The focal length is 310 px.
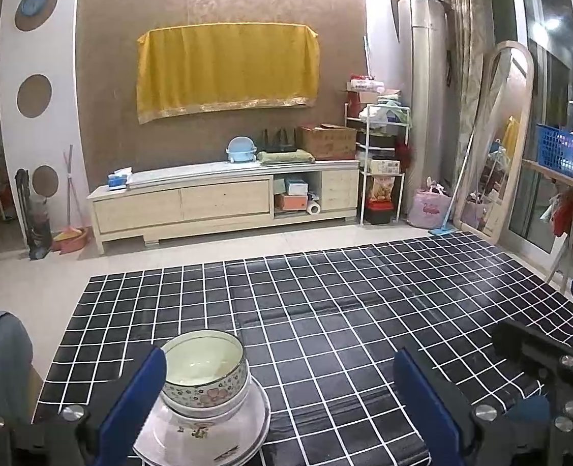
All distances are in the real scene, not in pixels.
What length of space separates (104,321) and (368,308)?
523mm

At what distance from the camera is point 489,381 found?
1.219ft

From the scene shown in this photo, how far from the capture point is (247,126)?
2121 millimetres

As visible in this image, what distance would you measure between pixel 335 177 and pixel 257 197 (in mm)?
556

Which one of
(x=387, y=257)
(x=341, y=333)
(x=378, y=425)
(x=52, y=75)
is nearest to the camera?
(x=378, y=425)

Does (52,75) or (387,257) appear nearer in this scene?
(387,257)

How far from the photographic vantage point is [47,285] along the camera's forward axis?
131.0 cm

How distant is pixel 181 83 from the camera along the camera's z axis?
6.032 feet

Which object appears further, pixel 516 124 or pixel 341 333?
pixel 516 124

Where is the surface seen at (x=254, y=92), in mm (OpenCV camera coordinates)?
(-214, -978, 2002)

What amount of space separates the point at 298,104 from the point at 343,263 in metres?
1.689

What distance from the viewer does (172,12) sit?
167.8 centimetres

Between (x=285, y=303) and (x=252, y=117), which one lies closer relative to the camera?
(x=285, y=303)

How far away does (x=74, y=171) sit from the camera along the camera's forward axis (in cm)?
181.9

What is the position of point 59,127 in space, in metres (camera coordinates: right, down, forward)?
(-1.585, -0.791, 1.683)

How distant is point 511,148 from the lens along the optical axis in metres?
1.804

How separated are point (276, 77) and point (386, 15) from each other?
114.9cm

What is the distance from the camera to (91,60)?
1.628 meters

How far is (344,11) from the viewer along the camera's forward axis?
198.4 cm

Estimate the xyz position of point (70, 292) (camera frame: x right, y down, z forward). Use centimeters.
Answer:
(-107.9, 27.5, 126.5)

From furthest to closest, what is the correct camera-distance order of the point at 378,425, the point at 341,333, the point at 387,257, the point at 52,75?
the point at 52,75 → the point at 387,257 → the point at 341,333 → the point at 378,425

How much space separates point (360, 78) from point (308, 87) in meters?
0.428

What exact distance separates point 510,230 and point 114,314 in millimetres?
2508
